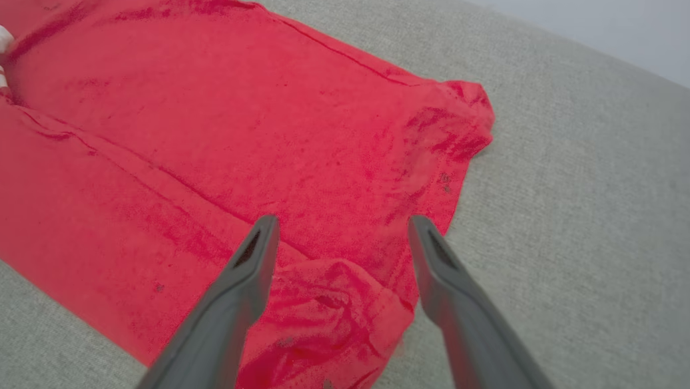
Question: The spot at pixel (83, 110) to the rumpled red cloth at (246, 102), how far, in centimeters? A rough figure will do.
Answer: 11 cm

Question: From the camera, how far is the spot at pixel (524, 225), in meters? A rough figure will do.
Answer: 0.19 m

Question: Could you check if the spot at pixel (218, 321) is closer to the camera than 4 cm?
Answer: no

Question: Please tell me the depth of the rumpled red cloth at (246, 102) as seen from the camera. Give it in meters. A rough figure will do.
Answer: 0.22 m

